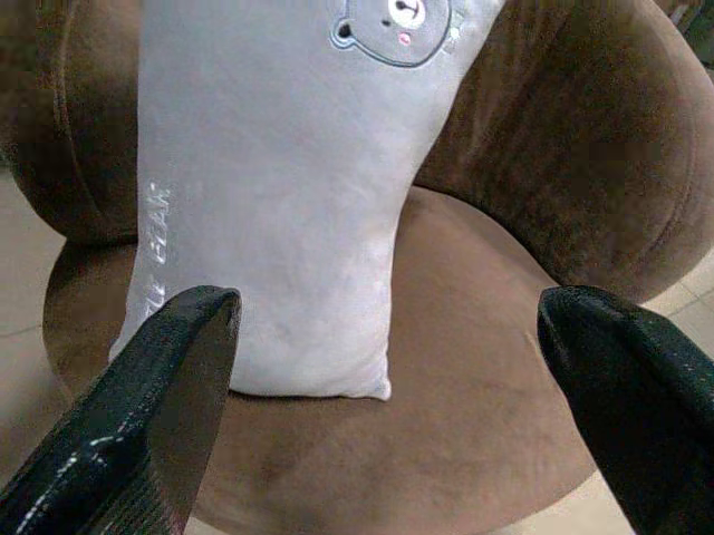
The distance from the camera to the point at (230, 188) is 34 centimeters.
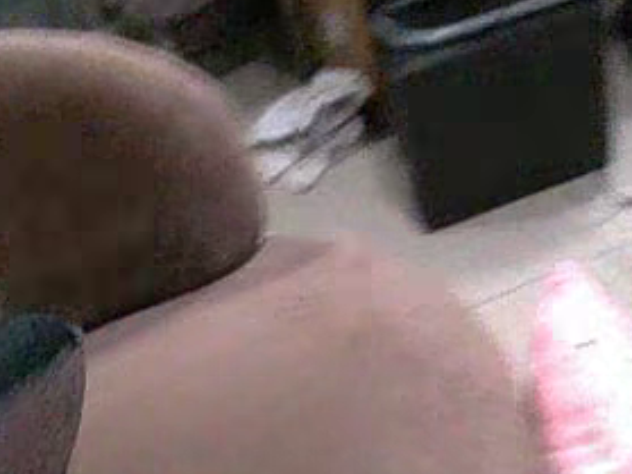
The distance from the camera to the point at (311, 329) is 83 centimeters.
